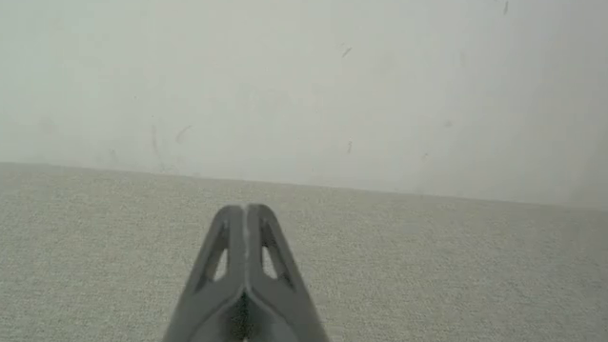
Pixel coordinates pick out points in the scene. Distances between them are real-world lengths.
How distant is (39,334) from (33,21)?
0.42 metres

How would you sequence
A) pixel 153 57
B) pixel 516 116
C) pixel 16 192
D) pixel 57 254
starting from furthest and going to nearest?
pixel 516 116, pixel 153 57, pixel 16 192, pixel 57 254

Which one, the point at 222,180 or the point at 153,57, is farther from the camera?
the point at 153,57

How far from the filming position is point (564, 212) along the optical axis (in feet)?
1.76

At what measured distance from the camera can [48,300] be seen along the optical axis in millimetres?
299

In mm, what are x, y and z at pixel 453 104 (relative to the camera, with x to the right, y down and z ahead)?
(193, -88, 635)

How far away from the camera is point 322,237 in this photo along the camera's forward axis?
1.346ft

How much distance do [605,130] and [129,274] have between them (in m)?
0.65

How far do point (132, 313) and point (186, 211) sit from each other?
0.14m

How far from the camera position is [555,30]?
59.7 cm

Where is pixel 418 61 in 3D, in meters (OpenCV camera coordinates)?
(0.142, -0.138, 0.602)

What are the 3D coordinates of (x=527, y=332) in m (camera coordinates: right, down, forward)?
(0.150, 0.109, 0.336)

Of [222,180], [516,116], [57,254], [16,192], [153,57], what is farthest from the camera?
[516,116]

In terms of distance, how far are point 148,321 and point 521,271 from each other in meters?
0.30

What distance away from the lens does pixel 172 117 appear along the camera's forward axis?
614mm

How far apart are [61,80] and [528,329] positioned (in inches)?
22.43

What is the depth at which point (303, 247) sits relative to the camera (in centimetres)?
39.1

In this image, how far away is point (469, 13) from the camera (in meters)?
0.58

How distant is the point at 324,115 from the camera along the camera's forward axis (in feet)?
2.06

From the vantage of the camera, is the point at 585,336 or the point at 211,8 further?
the point at 211,8

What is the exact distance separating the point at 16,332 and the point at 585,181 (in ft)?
2.40

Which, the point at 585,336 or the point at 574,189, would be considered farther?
the point at 574,189

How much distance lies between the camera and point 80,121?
60.8cm
